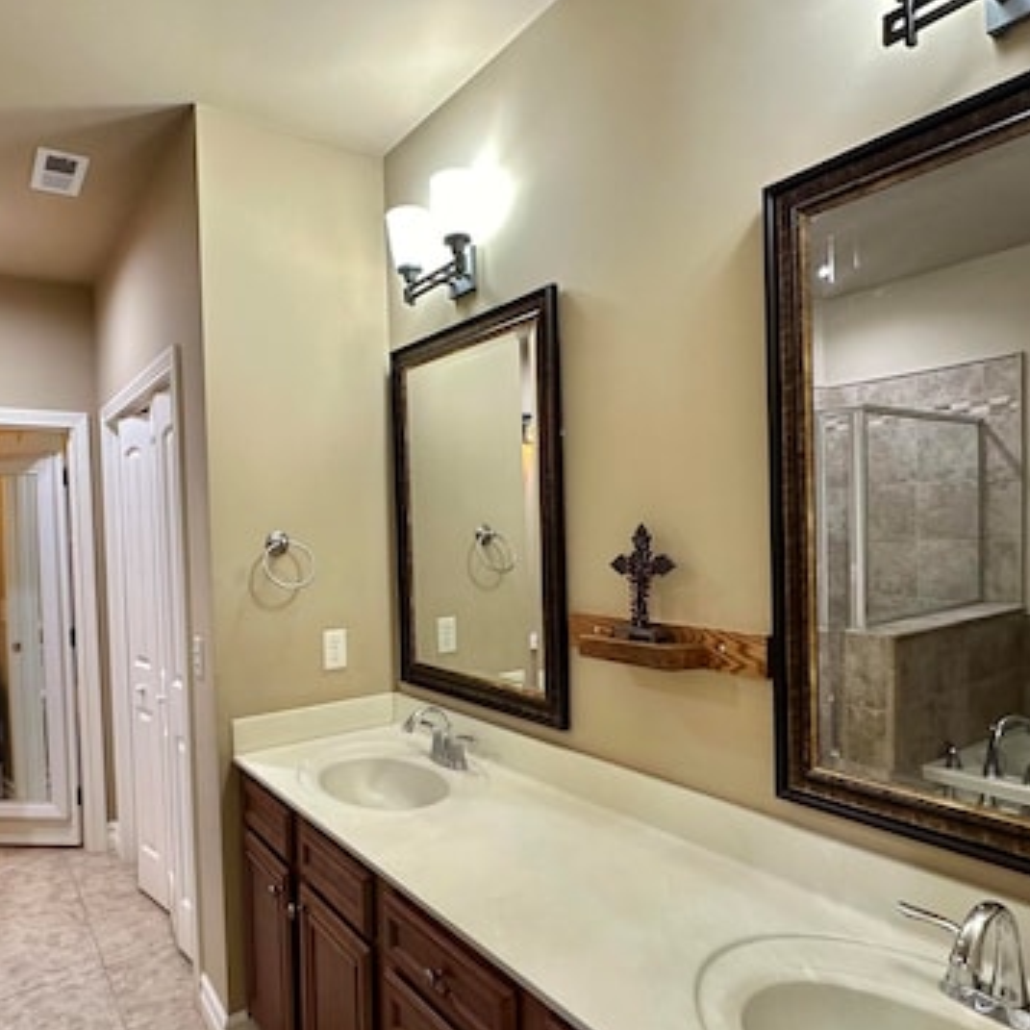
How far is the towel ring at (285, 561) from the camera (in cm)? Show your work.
Edges: (286, 532), (286, 592)
Actual size ~ 18.1 cm
Size in the image = 592 - 532 = 60 px
Focal length ~ 760 px
Depth = focal length * actual size / size in the image = 760 * 18.1 / 60 = 229.3 cm
